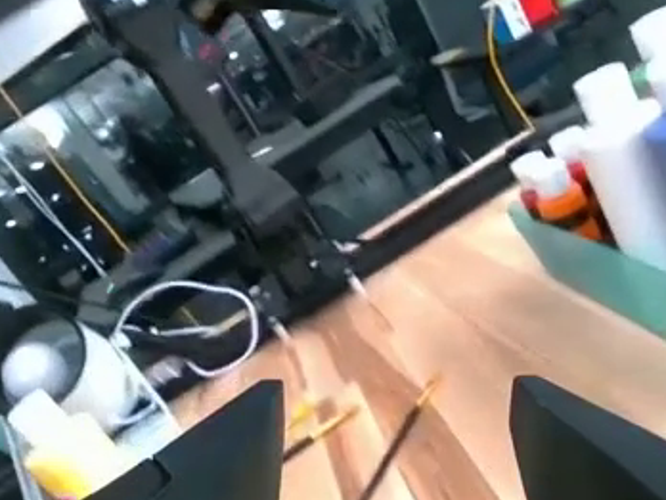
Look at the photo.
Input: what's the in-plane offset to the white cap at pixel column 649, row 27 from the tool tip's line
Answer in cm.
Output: 16 to the right and 7 up
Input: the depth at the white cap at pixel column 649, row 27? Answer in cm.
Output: 36
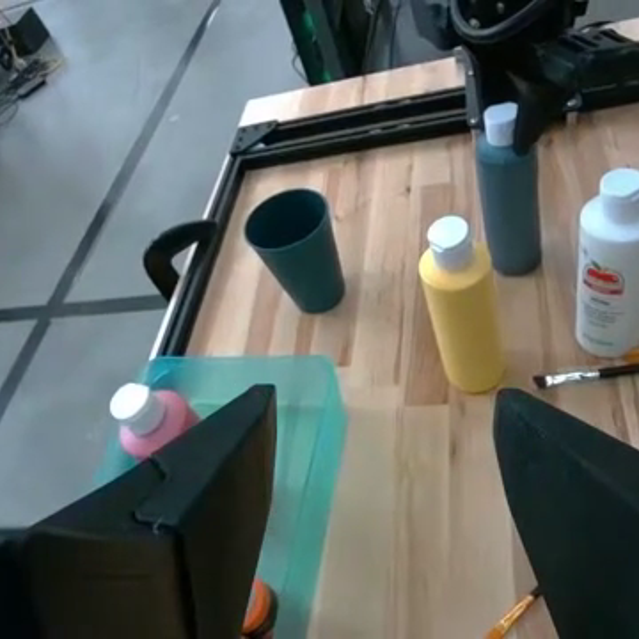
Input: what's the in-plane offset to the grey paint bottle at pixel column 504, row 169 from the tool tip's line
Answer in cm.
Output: 12 to the right and 2 up
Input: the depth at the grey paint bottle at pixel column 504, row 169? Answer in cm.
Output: 45
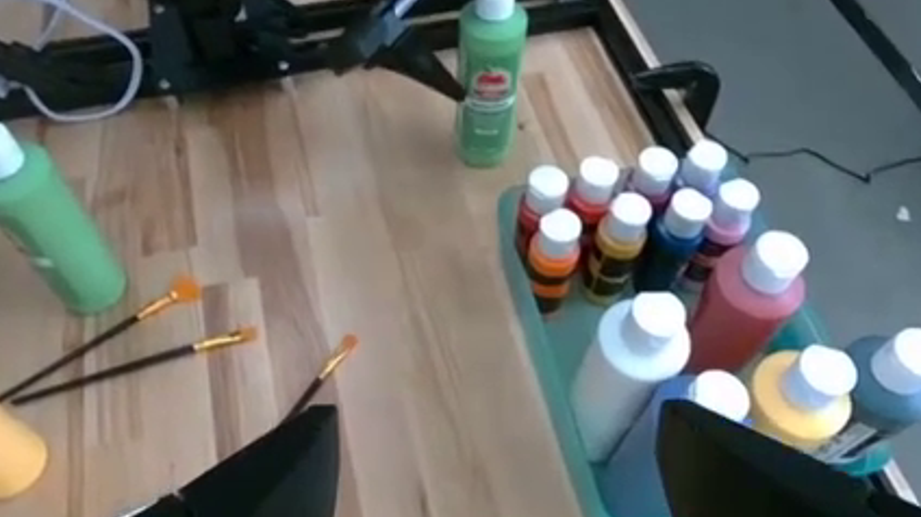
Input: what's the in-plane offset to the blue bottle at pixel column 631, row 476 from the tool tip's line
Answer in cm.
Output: 9 to the right and 17 down
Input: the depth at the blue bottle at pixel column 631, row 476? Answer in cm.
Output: 39
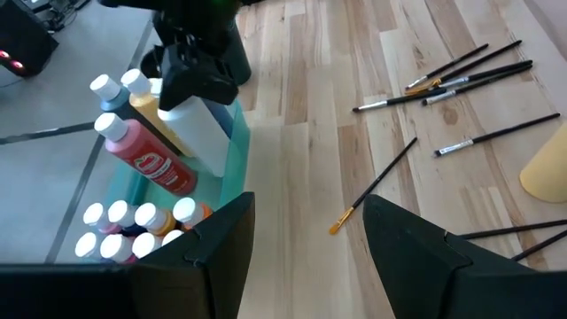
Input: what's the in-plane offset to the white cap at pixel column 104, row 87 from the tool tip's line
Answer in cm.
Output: 24 to the left and 2 up
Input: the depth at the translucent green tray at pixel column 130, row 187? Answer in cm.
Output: 44
